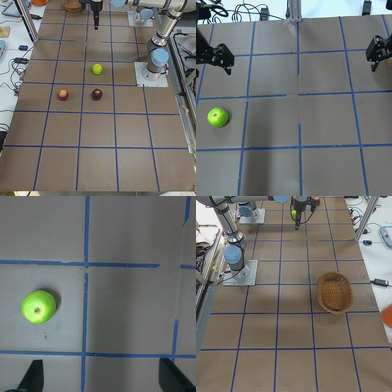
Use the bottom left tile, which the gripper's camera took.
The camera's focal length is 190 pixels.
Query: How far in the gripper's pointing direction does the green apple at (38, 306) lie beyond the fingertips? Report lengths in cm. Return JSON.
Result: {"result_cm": 26}
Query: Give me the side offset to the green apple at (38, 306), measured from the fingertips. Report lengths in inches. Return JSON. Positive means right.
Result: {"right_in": -5}
